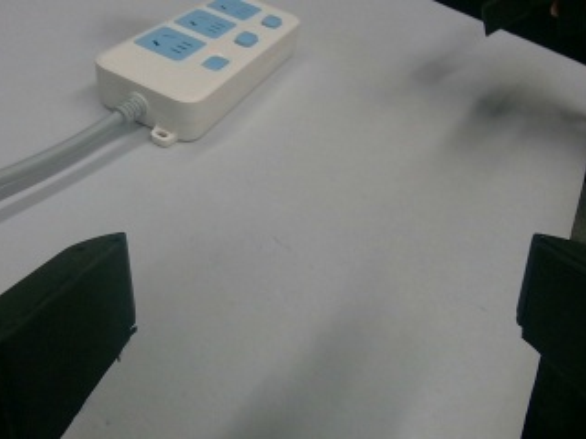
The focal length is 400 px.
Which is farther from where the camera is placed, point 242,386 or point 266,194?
point 266,194

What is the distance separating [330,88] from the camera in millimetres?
313

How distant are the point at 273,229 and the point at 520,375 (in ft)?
0.438

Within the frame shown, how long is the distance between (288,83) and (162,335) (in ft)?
0.713

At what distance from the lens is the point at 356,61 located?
0.355 m

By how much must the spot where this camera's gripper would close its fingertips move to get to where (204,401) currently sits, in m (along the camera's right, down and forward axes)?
(-0.042, 0.060, 0.032)

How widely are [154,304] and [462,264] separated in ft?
0.525

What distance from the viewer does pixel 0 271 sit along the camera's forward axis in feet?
0.522

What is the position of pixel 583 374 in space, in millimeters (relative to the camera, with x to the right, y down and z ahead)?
(51, 27, 71)

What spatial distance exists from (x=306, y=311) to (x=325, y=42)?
27.9cm

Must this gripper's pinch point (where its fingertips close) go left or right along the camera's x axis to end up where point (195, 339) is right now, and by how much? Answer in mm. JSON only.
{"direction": "left", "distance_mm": 48}

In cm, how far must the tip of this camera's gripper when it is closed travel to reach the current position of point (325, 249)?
9.2

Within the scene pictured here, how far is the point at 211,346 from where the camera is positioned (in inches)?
6.23

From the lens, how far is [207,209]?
0.205 metres

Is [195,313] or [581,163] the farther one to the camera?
[581,163]

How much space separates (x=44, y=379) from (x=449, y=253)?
20.4cm

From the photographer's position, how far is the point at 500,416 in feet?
0.542

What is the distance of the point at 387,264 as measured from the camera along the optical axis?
20.6cm

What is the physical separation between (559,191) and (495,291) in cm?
12.8

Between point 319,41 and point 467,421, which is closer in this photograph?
point 467,421

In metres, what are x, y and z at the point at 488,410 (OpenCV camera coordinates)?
(0.081, 0.080, 0.166)

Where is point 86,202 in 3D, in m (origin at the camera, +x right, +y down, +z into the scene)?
(-0.101, -0.008, 0.191)

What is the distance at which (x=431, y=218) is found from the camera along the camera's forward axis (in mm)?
237

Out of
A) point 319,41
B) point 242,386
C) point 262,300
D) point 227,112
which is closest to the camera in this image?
point 242,386

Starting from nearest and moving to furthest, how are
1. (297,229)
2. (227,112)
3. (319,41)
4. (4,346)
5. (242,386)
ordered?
1. (4,346)
2. (242,386)
3. (297,229)
4. (227,112)
5. (319,41)

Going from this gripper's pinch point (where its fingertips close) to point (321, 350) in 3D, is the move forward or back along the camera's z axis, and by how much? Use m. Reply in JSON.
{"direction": "forward", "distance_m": 0.055}

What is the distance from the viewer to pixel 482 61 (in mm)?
416
